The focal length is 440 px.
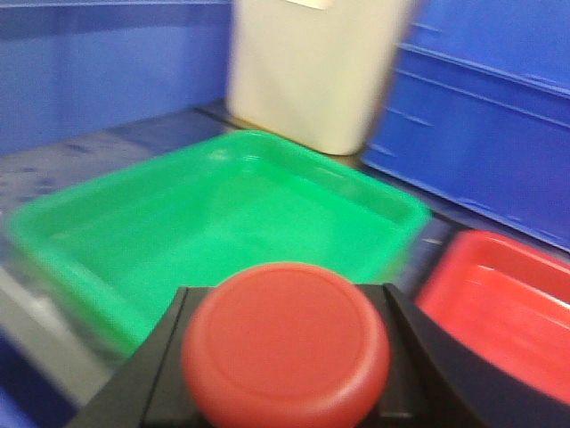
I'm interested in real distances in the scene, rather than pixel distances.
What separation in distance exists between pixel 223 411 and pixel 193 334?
16 mm

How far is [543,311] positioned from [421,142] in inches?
9.17

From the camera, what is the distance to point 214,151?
0.514 meters

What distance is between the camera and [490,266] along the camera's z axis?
433 mm

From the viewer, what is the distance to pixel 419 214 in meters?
0.452

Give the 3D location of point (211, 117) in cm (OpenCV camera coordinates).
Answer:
(-10.7, -12.4, 65.9)

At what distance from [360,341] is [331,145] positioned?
0.525 metres

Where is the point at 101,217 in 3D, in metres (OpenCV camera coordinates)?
(-0.165, 0.016, 0.405)

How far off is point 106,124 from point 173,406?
1.776ft

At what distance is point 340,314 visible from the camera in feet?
0.297

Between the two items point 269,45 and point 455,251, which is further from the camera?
point 269,45

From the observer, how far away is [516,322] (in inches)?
14.94

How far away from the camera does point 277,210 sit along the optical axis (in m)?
0.465

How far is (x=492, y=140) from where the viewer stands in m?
0.496

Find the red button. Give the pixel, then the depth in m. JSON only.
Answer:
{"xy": [287, 343], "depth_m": 0.084}

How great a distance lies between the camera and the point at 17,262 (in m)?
0.332

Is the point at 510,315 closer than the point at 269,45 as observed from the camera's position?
Yes

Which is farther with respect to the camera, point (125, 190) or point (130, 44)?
point (130, 44)
